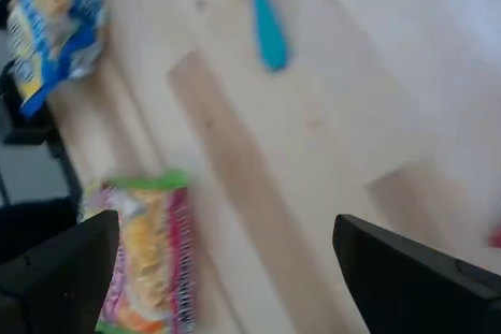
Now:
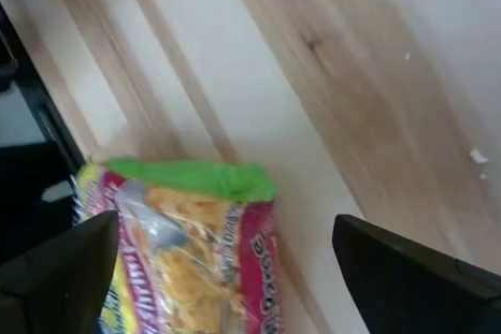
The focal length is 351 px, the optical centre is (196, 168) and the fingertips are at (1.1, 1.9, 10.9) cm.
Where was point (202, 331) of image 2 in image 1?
[147, 266]
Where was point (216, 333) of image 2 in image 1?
[155, 265]
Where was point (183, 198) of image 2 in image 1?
[144, 190]
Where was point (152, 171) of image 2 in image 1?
[129, 181]
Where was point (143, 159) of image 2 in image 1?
[125, 178]
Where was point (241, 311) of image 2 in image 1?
[168, 251]
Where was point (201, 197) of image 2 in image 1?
[154, 189]
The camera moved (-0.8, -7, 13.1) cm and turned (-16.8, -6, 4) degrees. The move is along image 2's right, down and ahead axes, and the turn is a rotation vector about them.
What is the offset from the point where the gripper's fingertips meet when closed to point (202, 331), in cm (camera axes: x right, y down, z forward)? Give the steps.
Match in image 1: (147, 266)
Lens distortion: small
Without the rotation = (147, 266) rotated by (16.8, 6, -4) degrees = (189, 162)
Shift in y = 162 - 331 = -169 px
Pixels from centre = 162 - 168 = -6 px
Depth = (focal length * move down - pixels from centre * move ahead) / shift = (351 * (-7) - (-6) * 13.1) / (-169) = (-2457 - (-78.6)) / (-169) = -2378.4 / (-169) = 14.1 cm
Right of the camera = (x - centre x) * depth / focal length = (202 - 196) * 14.1 / 351 = 0.2 cm
Down from the camera = (y - centre y) * depth / focal length = (331 - 168) * 14.1 / 351 = 6.5 cm
Offset = (right, down, depth) - fingertips = (0.2, 6.5, 14.1) - (1.1, 1.9, 10.9) = (-0.9, 4.6, 3.2) cm
Between the fingers? no
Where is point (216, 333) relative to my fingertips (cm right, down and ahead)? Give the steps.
Match in image 1: (155, 265)
Lens distortion: small
Without the rotation = (155, 265) rotated by (16.8, 6, -4) degrees = (196, 161)
Shift in y = 161 - 333 = -172 px
Pixels from centre = 161 - 168 = -7 px
Depth = (focal length * move down - pixels from centre * move ahead) / shift = (351 * (-7) - (-7) * 13.1) / (-172) = (-2457 - (-91.7)) / (-172) = -2365.3 / (-172) = 13.8 cm
Right of the camera = (x - centre x) * depth / focal length = (216 - 196) * 13.8 / 351 = 0.8 cm
Down from the camera = (y - centre y) * depth / focal length = (333 - 168) * 13.8 / 351 = 6.5 cm
Offset = (right, down, depth) - fingertips = (0.8, 6.5, 13.8) - (1.1, 1.9, 10.9) = (-0.3, 4.6, 2.9) cm
Between the fingers? no
